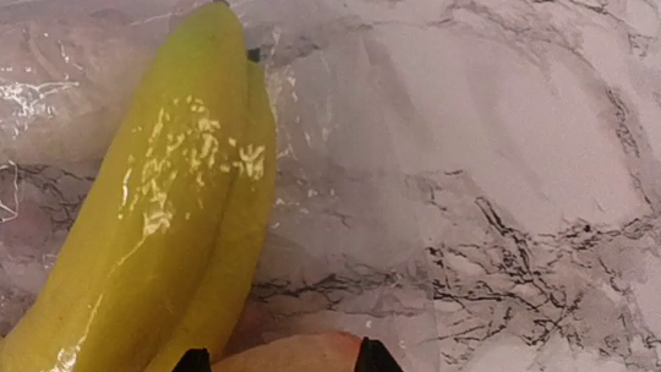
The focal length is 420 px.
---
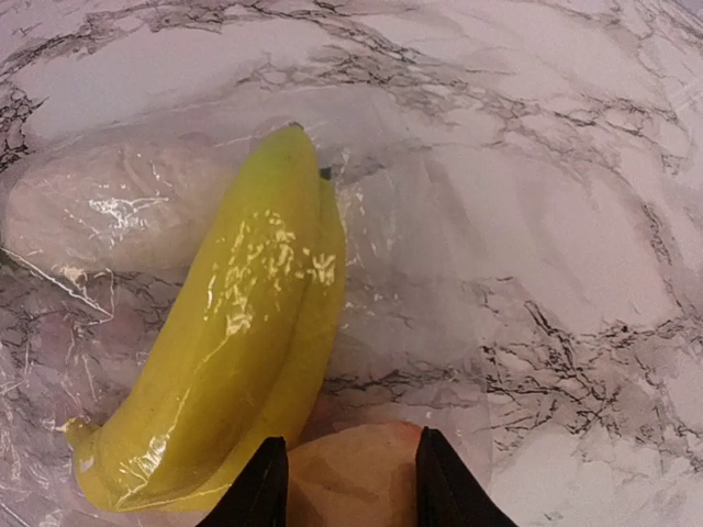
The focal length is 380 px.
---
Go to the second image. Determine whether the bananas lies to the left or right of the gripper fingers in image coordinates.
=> left
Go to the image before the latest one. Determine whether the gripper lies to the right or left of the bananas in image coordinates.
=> right
